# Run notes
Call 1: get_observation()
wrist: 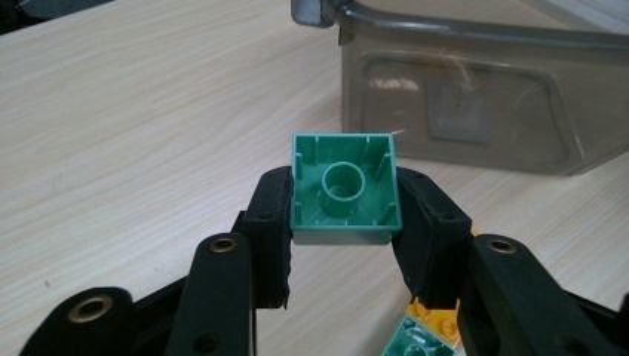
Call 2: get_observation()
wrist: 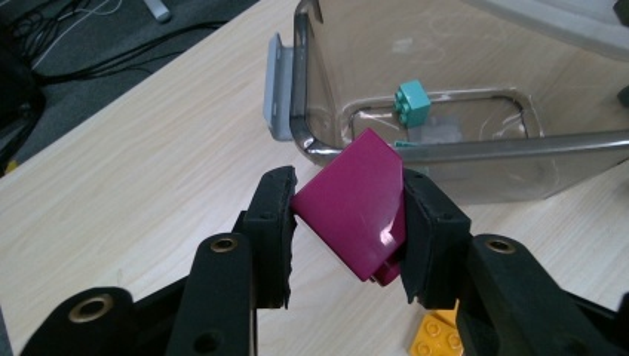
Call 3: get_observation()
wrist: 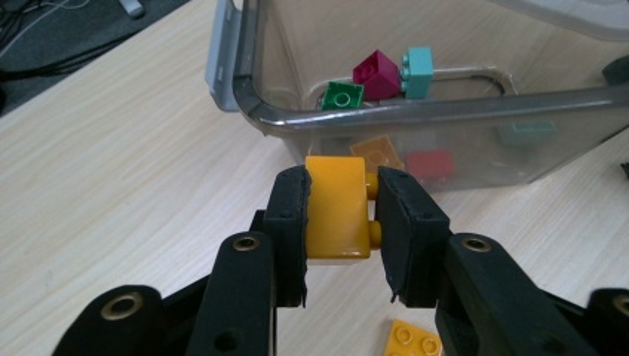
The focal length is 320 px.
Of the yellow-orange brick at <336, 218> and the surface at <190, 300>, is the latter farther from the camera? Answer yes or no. No.
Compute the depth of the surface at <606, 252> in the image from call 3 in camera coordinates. 226 millimetres.
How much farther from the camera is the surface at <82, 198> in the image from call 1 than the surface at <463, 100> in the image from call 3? 99 millimetres.
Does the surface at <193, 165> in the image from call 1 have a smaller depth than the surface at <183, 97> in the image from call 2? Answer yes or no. Yes.
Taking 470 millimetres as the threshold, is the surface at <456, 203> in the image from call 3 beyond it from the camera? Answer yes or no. No.
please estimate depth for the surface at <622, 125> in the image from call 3 167 millimetres.
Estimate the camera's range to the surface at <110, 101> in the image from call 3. 349 millimetres.
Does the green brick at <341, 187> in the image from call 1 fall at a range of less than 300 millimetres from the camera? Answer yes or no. Yes.
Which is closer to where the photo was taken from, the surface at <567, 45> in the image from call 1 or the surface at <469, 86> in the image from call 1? The surface at <567, 45> in the image from call 1.
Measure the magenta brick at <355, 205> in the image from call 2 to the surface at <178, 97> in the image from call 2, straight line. 374 millimetres.
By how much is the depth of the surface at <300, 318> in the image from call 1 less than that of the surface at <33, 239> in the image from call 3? 83 millimetres.
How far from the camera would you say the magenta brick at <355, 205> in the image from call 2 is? 96 millimetres.
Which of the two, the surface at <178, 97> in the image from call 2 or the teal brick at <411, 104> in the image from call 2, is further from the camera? The surface at <178, 97> in the image from call 2.
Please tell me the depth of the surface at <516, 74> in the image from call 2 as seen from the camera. 337 millimetres.
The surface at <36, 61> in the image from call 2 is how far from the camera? 1479 millimetres.
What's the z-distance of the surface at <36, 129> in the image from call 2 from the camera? 1284 millimetres.
